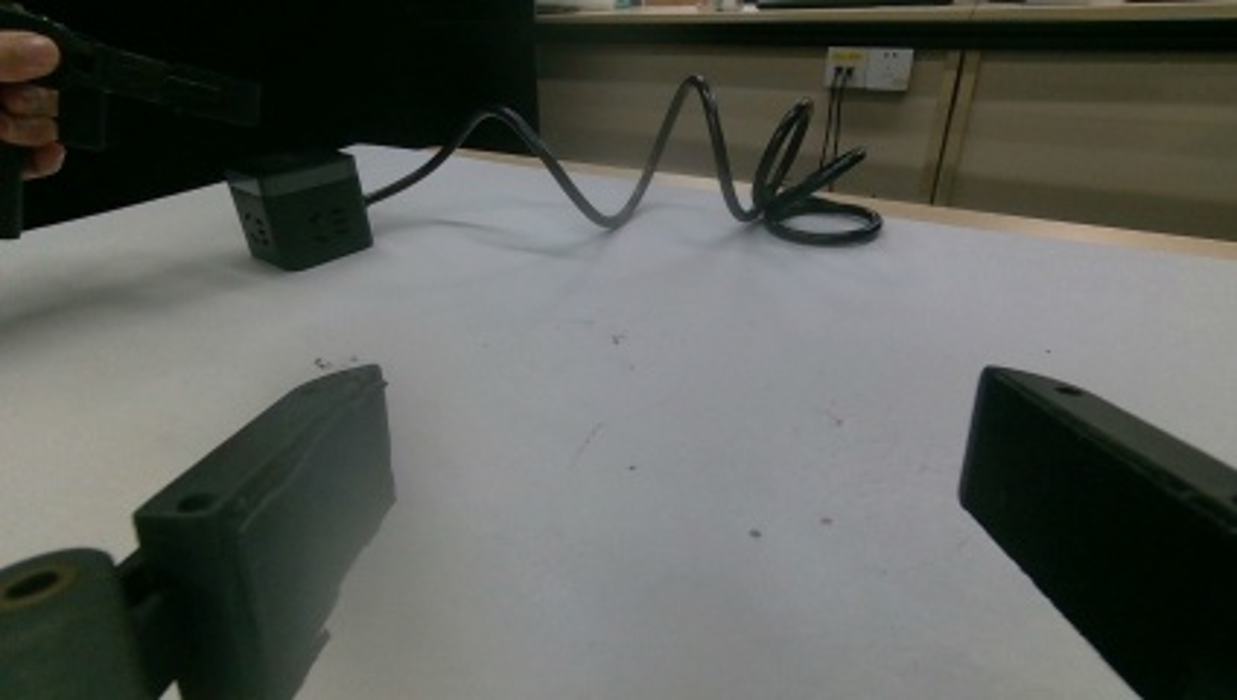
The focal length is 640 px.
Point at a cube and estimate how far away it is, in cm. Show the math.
Position in the image: (299, 211)
Edges: (241, 224), (359, 194)
Size in pixels = sqrt((359 - 241)**2 + (224 - 194)**2) = 122 px
True size ~ 7.2 cm
Distance = focal length * true size / size in pixels = 640 * 7.2 / 122 = 37.8 cm
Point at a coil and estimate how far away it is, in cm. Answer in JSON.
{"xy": [815, 205], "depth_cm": 41.5}
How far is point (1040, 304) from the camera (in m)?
0.298
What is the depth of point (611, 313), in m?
0.309
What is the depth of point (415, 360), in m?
0.278
